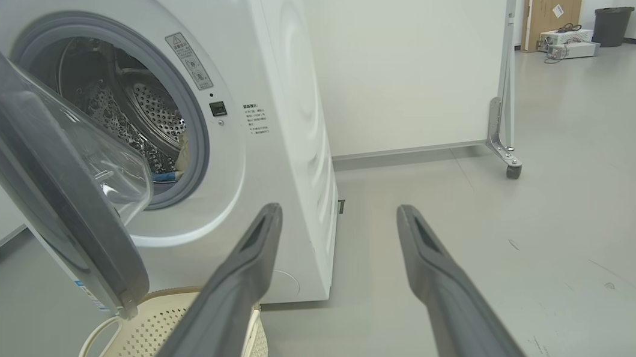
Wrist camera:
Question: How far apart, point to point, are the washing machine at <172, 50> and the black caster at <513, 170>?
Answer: The distance from the washing machine at <172, 50> to the black caster at <513, 170> is 95.5 cm.

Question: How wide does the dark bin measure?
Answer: From the image, the width of the dark bin is estimated at 22.8 cm.

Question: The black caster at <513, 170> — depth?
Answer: The range from the camera to the black caster at <513, 170> is 91.2 cm.

